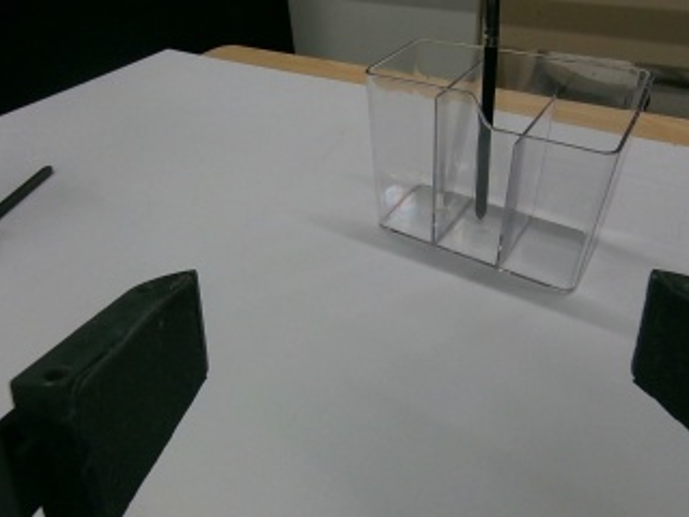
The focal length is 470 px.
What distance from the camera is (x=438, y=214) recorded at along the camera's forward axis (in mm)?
266

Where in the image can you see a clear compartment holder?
(507,162)

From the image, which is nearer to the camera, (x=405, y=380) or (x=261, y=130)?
(x=405, y=380)

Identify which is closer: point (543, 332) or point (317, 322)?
point (543, 332)

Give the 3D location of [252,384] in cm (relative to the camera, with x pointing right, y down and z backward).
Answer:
(-4.3, 6.0, -22.5)

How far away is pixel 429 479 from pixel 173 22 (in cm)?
148.3

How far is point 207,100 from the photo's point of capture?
1.623 ft

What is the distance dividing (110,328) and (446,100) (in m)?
0.190

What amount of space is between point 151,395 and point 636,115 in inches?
8.86

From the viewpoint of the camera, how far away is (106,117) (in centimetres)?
48.5

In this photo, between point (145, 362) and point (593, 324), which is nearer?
point (145, 362)

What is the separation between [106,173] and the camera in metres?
0.396

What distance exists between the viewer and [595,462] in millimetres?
178

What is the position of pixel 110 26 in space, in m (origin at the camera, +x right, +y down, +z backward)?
(-0.582, -0.579, -1.202)

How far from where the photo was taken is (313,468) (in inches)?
7.51

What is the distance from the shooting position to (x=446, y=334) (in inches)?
9.21

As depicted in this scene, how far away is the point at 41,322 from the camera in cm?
27.3

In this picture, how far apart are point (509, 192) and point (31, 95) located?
120.6cm
